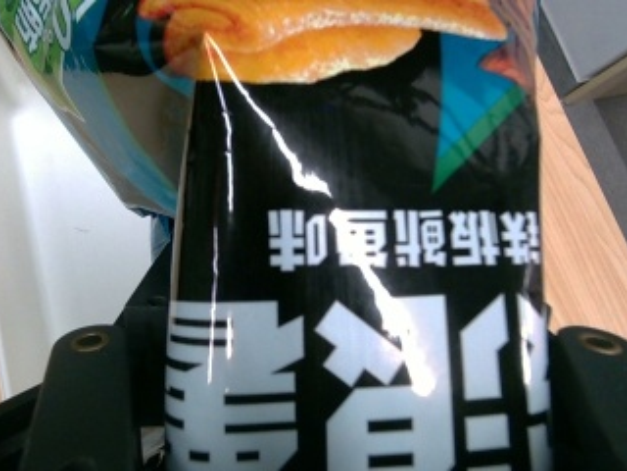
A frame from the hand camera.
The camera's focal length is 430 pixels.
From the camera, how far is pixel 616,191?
Approximately 131.5 centimeters.
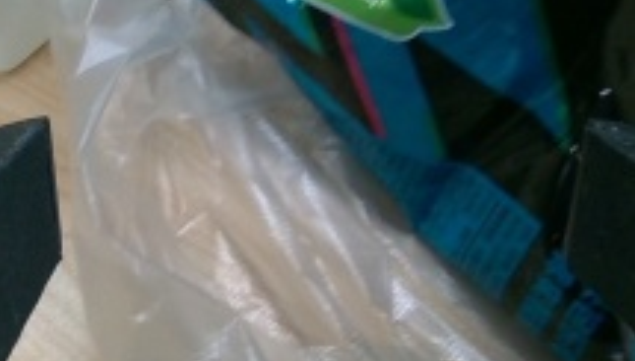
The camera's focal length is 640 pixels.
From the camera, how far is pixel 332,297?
Approximately 16.0 centimeters.
